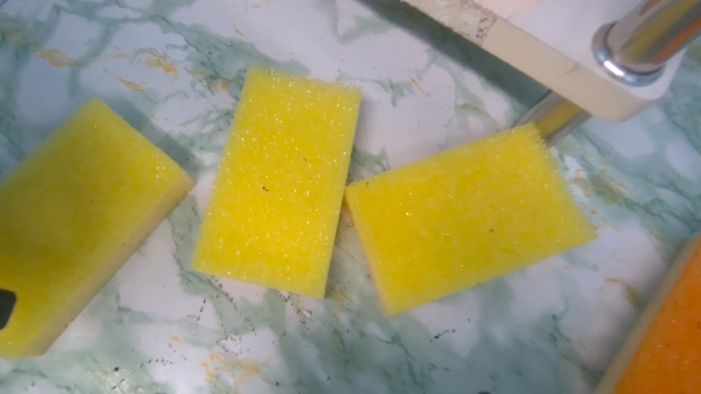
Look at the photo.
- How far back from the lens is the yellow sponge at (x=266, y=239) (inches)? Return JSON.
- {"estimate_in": 6.1}
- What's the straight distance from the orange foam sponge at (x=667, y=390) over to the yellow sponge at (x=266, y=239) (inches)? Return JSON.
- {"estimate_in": 7.7}
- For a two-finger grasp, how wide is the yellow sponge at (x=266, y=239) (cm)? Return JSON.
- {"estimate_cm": 6.6}
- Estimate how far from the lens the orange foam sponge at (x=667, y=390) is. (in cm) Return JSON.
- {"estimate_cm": 14.0}
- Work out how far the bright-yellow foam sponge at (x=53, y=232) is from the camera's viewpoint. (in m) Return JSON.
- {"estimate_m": 0.155}
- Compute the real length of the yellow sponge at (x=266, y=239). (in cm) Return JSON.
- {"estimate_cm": 11.3}
